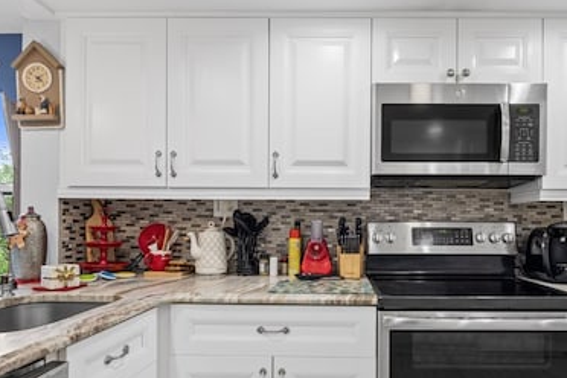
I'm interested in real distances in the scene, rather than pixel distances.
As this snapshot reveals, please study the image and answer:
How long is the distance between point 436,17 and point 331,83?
0.55 metres

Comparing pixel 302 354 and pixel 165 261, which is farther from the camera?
pixel 165 261

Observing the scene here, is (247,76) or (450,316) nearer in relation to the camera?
(450,316)

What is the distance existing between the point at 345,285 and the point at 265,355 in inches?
17.1

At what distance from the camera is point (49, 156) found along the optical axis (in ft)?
7.71

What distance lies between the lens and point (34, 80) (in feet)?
7.61

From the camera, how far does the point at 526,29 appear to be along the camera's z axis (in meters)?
2.02

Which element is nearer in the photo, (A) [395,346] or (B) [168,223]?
(A) [395,346]

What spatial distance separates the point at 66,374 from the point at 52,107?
147 cm

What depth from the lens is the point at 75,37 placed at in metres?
2.29

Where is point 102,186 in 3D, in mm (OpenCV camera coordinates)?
(-813, -3, 2248)

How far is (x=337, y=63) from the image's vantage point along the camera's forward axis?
2.12m

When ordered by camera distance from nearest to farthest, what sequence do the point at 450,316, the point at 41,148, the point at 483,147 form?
1. the point at 450,316
2. the point at 483,147
3. the point at 41,148

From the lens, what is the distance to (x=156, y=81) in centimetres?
223

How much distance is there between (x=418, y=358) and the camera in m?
1.63

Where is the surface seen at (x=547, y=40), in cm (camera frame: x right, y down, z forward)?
(118, -66, 201)

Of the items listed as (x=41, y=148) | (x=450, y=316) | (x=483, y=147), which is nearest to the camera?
(x=450, y=316)

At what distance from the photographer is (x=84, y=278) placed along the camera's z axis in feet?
7.13

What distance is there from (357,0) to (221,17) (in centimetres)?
62

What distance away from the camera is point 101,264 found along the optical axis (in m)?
2.35

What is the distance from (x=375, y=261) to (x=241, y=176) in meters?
0.76

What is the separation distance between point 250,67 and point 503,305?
57.7 inches

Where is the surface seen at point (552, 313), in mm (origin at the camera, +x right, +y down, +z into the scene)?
(985, 454, 1581)
